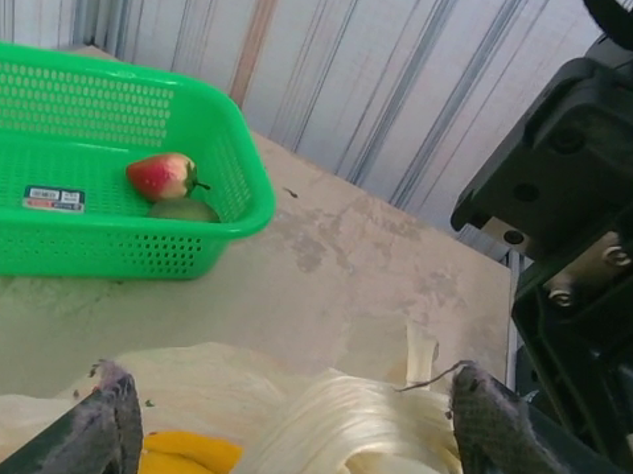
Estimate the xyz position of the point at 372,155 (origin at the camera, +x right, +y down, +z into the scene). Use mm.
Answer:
(82, -122, 770)

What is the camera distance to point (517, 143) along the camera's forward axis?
0.139 metres

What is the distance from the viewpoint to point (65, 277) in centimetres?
43.3

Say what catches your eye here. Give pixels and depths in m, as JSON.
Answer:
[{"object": "red fruit", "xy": [163, 177], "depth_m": 0.511}, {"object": "green basket", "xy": [29, 250], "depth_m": 0.382}]

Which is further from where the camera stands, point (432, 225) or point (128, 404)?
point (432, 225)

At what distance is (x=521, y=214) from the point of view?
15.4 centimetres

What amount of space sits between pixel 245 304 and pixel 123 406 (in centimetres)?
40.9

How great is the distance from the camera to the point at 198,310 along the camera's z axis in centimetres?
46.5

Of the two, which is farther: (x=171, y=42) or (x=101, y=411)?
(x=171, y=42)

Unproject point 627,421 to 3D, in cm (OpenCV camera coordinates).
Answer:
(7.2, 4.3, 12.5)

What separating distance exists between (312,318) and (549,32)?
0.446 metres

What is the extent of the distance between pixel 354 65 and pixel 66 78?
378mm

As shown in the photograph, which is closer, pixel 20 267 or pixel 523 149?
pixel 523 149

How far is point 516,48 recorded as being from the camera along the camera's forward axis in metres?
0.641

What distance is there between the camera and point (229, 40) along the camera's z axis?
75.4 cm

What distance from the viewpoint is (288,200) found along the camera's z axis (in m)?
0.649

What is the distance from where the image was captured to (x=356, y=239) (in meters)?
0.638

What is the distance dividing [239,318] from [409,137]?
1.303ft
